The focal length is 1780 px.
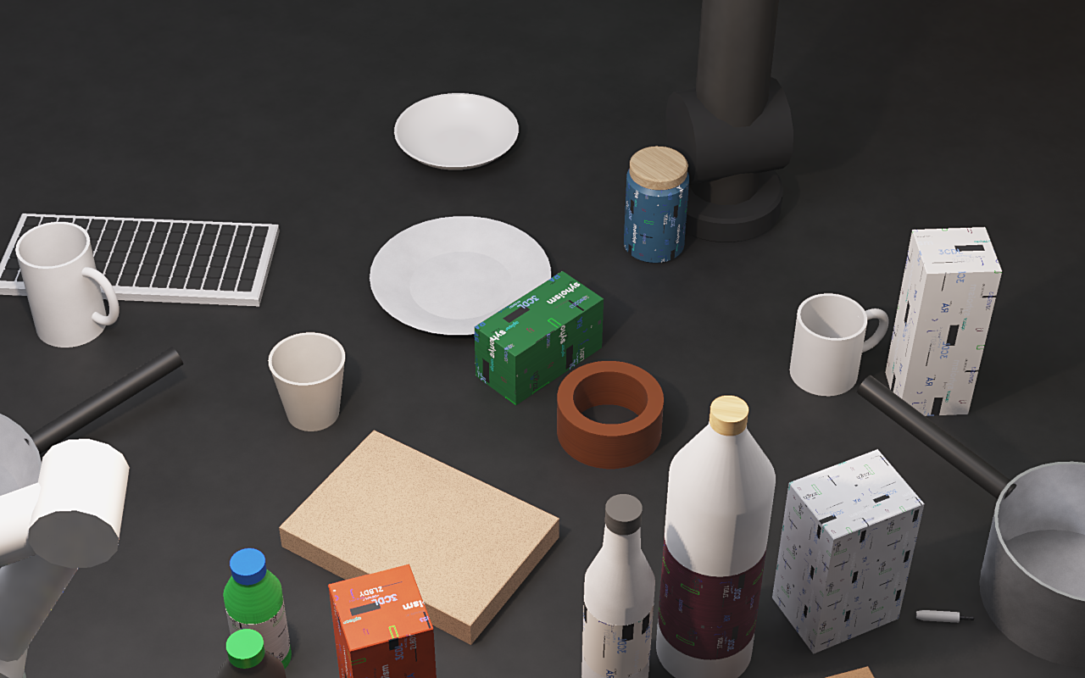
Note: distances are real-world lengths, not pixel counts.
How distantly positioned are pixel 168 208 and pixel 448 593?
699mm

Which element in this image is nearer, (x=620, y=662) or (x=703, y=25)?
(x=620, y=662)

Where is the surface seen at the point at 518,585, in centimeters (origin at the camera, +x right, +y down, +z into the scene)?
(-2.3, 23.3, 168.3)

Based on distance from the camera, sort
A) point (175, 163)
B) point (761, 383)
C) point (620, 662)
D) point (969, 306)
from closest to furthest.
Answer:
1. point (620, 662)
2. point (969, 306)
3. point (761, 383)
4. point (175, 163)

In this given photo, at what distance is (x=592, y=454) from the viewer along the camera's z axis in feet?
5.87

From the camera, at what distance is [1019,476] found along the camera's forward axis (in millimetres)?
1663

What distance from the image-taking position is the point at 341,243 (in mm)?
2054

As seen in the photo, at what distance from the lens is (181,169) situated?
2.16 m

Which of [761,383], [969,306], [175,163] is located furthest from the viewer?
[175,163]

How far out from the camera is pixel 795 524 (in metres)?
1.58

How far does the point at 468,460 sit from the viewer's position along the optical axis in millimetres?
1805

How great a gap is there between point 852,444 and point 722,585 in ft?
1.22

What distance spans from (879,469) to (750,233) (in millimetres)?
533

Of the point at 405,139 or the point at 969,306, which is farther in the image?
the point at 405,139

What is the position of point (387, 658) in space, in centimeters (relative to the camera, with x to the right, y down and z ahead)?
(-12.4, 25.6, 142.3)

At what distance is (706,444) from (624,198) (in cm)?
72.5

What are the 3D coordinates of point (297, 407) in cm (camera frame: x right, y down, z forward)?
(-24.8, 6.9, 180.4)

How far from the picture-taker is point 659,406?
5.890ft

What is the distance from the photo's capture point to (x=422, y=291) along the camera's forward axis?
198.7cm

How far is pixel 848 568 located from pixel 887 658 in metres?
0.12

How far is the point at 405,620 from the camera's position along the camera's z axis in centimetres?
142.1

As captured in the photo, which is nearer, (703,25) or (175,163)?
(703,25)

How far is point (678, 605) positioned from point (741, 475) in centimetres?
16.6
